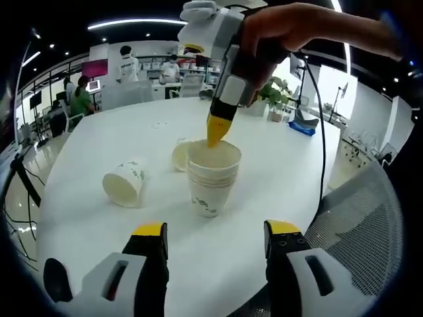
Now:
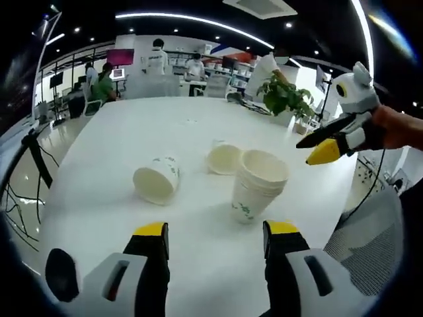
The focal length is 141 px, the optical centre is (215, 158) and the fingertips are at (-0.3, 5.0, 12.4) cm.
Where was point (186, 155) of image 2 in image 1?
[155, 157]
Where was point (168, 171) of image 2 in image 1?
[130, 175]
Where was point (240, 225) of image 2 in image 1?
[204, 219]
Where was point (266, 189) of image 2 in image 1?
[212, 180]
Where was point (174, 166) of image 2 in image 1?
[136, 169]
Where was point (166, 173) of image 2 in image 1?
[128, 177]
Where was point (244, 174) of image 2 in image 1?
[189, 167]
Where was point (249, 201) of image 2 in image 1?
[202, 194]
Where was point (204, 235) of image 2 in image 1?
[174, 232]
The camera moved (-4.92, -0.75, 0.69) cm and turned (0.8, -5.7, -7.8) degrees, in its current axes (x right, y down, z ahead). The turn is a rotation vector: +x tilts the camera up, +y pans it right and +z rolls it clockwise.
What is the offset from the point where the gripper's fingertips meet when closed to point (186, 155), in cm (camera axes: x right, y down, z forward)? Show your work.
Match in image 1: (155, 157)
Lens distortion: too large to triangulate
Estimated depth ≈ 35.5 cm
Right of the camera = (x − centre x) × depth ÷ focal length = (186 − 215) × 35.5 ÷ 141 = -7.3 cm
Down from the camera = (y − centre y) × depth ÷ focal length = (155 − 158) × 35.5 ÷ 141 = -0.8 cm
Offset = (right, down, depth) − fingertips = (-7.3, -0.8, 35.5) − (-0.3, 5.0, 12.4) = (-7.0, -5.8, 23.1) cm
Between the fingers? no
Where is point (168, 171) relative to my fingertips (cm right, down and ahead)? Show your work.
Match in image 1: (130, 175)
Lens distortion: too large to triangulate
Estimated depth ≈ 19.9 cm
Right of the camera ≈ -7.0 cm
Down from the camera ≈ 1.9 cm
Offset = (right, down, depth) − fingertips = (-7.0, 1.9, 19.9) − (-0.3, 5.0, 12.4) = (-6.7, -3.1, 7.5) cm
Between the fingers? no
